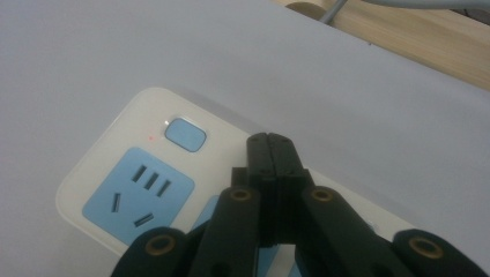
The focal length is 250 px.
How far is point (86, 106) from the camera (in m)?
0.15
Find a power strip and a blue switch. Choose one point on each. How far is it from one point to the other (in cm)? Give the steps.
Power strip: pixel (147, 180), depth ≈ 10.6 cm
Blue switch: pixel (184, 134), depth ≈ 11.5 cm
Difference in the image plane ≈ 2.4 cm
Depth difference = 11.5 - 10.6 = 0.9 cm
Distance = √(difference in the image plane² + depth difference²) = √(2.4² + 0.9²) = 2.6 cm
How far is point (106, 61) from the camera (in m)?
0.16
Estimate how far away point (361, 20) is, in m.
0.22
